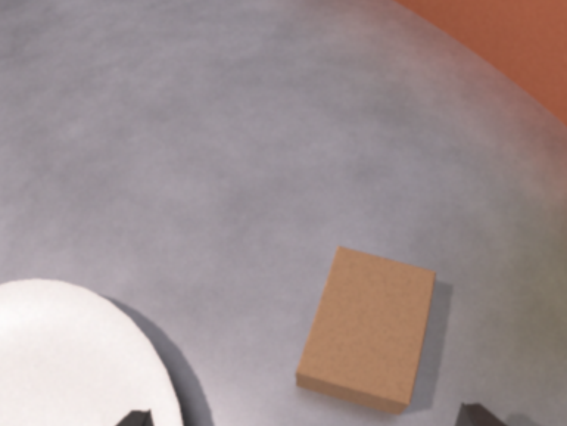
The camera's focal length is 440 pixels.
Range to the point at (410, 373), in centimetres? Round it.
About 16 centimetres.
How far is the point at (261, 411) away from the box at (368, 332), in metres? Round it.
It comes to 0.06 metres.
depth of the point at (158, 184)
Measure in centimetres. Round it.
About 26 centimetres.
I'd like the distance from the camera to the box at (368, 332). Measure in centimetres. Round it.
That's 17 centimetres.
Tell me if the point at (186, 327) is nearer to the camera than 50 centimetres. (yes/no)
Yes.
